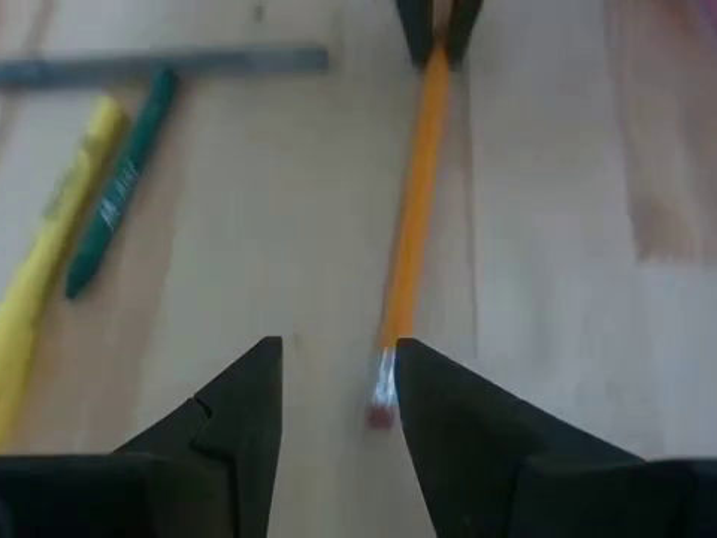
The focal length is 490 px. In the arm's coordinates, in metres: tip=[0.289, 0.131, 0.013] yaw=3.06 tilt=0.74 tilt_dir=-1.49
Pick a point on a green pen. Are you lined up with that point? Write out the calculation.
Green pen: pixel (121, 178)
Going straight down, the gripper lands at: (348, 376)
Offset right in the picture ≈ -0.073 m
Offset up in the picture ≈ 0.066 m
Picture right, in the arm's axes = (cos(yaw), sin(yaw)) = (cos(3.06), sin(3.06)) = (-0.997, 0.082)
Picture up, in the arm's axes = (-sin(yaw), cos(yaw)) = (-0.082, -0.997)
Move = offset right · picture right + offset up · picture up = -0.073 · (-0.997, 0.082) + 0.066 · (-0.082, -0.997) = (0.067, -0.072) m
New position = tip + move = (0.289, 0.131) + (0.067, -0.072) = (0.356, 0.059) m
Distance to move = √(0.067² + (-0.072)²) = 0.098 m
Lined up (within 0.02 m)? 0.098 ≥ 0.02, so no
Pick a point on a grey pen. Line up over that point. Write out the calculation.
Grey pen: pixel (138, 63)
Going straight down, the gripper lands at: (348, 376)
Offset right in the picture ≈ -0.075 m
Offset up in the picture ≈ 0.118 m
Picture right, in the arm's axes = (cos(yaw), sin(yaw)) = (cos(3.06), sin(3.06)) = (-0.997, 0.082)
Picture up, in the arm's axes = (-sin(yaw), cos(yaw)) = (-0.082, -0.997)
Move = offset right · picture right + offset up · picture up = -0.075 · (-0.997, 0.082) + 0.118 · (-0.082, -0.997) = (0.065, -0.124) m
New position = tip + move = (0.289, 0.131) + (0.065, -0.124) = (0.354, 0.007) m
Distance to move = √(0.065² + (-0.124)²) = 0.140 m
Lined up to begin with (within 0.02 m)? 0.140 ≥ 0.02, so no
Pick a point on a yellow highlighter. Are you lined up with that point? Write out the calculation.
Yellow highlighter: pixel (39, 284)
Going straight down, the gripper lands at: (348, 376)
Offset right in the picture ≈ -0.095 m
Offset up in the picture ≈ 0.029 m
Picture right, in the arm's axes = (cos(yaw), sin(yaw)) = (cos(3.06), sin(3.06)) = (-0.997, 0.082)
Picture up, in the arm's axes = (-sin(yaw), cos(yaw)) = (-0.082, -0.997)
Move = offset right · picture right + offset up · picture up = -0.095 · (-0.997, 0.082) + 0.029 · (-0.082, -0.997) = (0.092, -0.037) m
New position = tip + move = (0.289, 0.131) + (0.092, -0.037) = (0.381, 0.094) m
Distance to move = √(0.092² + (-0.037)²) = 0.099 m
Lined up (within 0.02 m)? 0.099 ≥ 0.02, so no
